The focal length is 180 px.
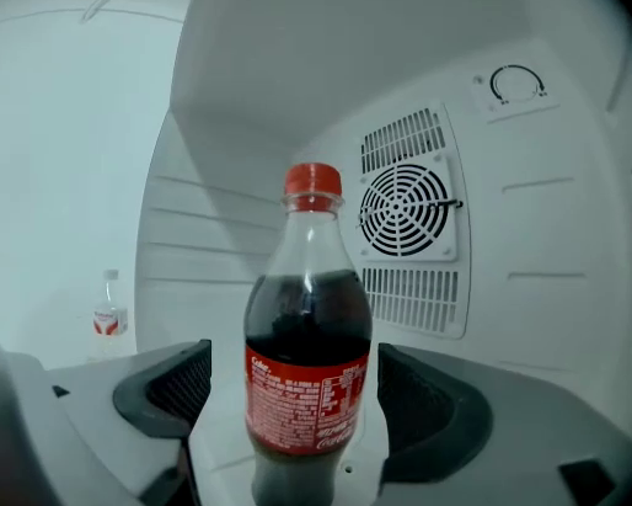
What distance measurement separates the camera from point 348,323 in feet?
0.232

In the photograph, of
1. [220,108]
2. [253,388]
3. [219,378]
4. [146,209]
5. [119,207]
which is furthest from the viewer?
[119,207]

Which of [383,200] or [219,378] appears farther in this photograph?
[219,378]

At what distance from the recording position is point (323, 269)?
0.246 ft

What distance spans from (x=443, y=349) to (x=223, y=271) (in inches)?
9.94

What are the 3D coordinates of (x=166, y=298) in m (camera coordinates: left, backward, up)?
(0.175, -0.174, -0.056)

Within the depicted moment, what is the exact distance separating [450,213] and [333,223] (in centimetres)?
10.7

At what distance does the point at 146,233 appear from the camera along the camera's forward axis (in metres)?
0.160

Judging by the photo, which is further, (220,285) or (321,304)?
(220,285)

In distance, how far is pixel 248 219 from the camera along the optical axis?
24.4 centimetres

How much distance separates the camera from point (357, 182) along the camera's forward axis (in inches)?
7.80

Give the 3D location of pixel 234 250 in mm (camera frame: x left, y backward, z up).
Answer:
(109, -232, 3)

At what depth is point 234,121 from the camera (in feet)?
0.686

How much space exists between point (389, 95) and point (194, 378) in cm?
27.9

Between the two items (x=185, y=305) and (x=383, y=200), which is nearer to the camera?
(x=383, y=200)

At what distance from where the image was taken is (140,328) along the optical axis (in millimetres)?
151

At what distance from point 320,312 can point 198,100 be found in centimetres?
27.4

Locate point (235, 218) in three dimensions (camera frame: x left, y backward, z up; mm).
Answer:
(108, -232, 47)

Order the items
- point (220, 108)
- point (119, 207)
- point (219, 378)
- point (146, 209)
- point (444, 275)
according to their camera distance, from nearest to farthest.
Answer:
1. point (444, 275)
2. point (146, 209)
3. point (220, 108)
4. point (219, 378)
5. point (119, 207)

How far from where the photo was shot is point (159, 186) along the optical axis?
16.7 cm

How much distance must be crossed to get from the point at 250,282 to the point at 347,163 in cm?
20.2

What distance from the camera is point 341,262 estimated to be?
0.080 meters

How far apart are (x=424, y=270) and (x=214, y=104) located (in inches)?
11.62
